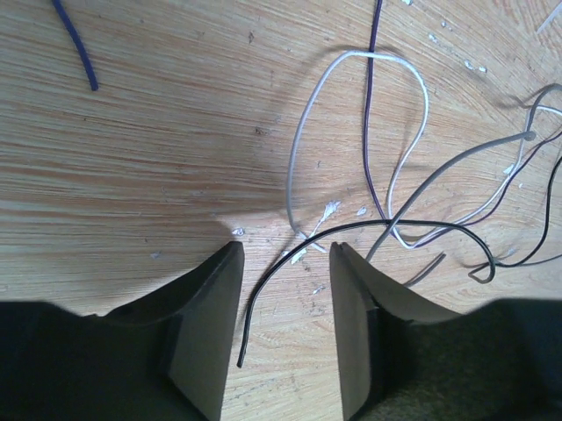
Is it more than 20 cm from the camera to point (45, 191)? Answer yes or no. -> no
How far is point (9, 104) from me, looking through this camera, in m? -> roughly 0.09 m
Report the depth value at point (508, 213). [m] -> roughly 0.30 m
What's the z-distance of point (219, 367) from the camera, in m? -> roughly 0.10 m
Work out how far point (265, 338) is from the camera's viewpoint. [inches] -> roughly 8 in
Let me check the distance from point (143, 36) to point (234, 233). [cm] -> roughly 8 cm
